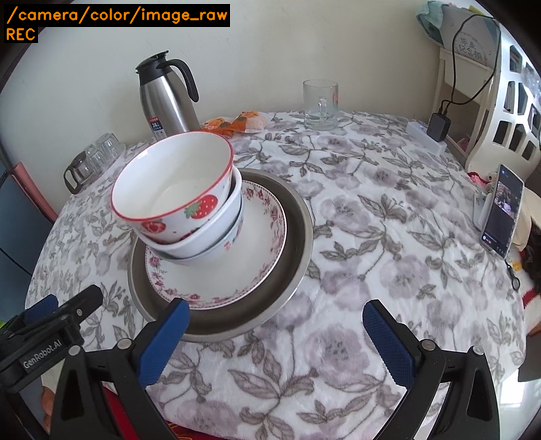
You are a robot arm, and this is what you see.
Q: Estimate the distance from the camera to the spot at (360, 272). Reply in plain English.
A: The spot at (360, 272) is at a depth of 237 mm.
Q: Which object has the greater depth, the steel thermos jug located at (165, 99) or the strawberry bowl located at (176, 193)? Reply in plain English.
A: Of the steel thermos jug located at (165, 99) and the strawberry bowl located at (176, 193), the one with the larger depth is the steel thermos jug.
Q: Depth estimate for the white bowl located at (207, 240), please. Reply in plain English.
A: Measured from the camera, the white bowl located at (207, 240) is 164 mm away.
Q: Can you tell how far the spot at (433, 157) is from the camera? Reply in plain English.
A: The spot at (433, 157) sits 347 mm from the camera.
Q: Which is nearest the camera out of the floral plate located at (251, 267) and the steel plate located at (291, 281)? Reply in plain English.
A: The floral plate located at (251, 267) and the steel plate located at (291, 281) differ in depth, and the closer of them is the steel plate.
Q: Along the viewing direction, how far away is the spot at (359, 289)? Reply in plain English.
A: The distance between the lens and the spot at (359, 289) is 225 mm.
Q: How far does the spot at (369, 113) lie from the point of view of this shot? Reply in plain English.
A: The depth of the spot at (369, 113) is 473 mm.
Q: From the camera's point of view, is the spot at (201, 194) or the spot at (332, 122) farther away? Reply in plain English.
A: Between the spot at (201, 194) and the spot at (332, 122), the one that lies farther from the camera is the spot at (332, 122).
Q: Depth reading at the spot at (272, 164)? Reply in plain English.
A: The range from the camera to the spot at (272, 164) is 372 mm.
